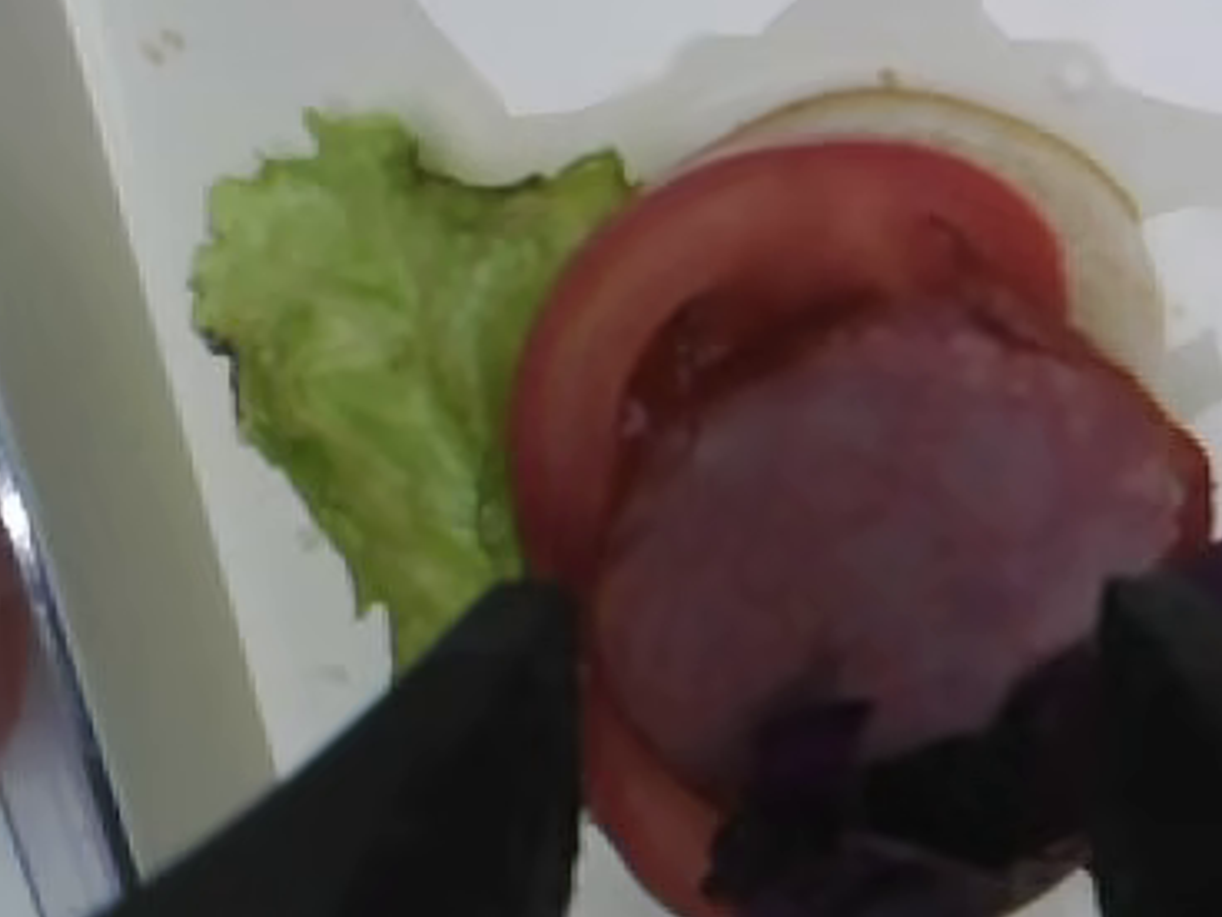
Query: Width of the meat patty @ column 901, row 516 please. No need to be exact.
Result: Approx. 6 cm
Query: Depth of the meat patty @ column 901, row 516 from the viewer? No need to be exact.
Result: Approx. 16 cm
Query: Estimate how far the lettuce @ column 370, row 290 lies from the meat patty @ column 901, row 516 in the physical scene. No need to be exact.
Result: Approx. 7 cm
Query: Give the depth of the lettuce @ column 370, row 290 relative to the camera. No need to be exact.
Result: Approx. 19 cm
